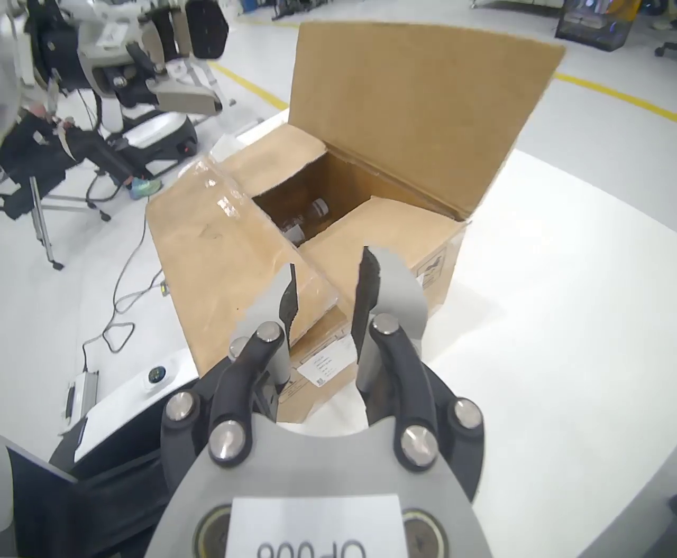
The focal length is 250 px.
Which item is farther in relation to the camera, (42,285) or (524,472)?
(42,285)

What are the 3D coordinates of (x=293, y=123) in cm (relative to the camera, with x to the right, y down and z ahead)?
(-4.6, -21.6, 36.6)

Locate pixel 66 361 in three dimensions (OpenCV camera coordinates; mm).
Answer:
(-1290, 448, 1220)

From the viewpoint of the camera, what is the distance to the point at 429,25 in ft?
0.577

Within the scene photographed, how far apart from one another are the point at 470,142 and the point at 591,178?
145.1 cm

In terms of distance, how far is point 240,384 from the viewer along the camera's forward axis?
0.068 metres

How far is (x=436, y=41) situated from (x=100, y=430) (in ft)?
3.278

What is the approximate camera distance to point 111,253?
1.621 metres

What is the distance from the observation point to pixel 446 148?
196 mm

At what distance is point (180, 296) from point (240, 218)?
0.305 feet

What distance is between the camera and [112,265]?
1549mm

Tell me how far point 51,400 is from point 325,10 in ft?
17.878

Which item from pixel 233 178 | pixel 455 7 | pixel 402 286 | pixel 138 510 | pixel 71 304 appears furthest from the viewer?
pixel 455 7

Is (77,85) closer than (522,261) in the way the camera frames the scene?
Yes

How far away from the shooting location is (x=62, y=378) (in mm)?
1167

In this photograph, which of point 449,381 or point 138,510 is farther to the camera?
point 138,510

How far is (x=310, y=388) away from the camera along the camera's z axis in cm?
23.6

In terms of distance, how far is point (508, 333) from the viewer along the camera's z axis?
29.1 centimetres

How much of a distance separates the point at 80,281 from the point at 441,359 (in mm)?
2081

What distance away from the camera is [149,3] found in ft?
0.673

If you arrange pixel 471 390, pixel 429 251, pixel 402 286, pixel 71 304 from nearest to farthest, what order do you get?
pixel 402 286 < pixel 429 251 < pixel 471 390 < pixel 71 304

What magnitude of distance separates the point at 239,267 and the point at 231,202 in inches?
3.49

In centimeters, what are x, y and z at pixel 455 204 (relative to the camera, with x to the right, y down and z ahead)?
(10.8, -5.5, 20.5)
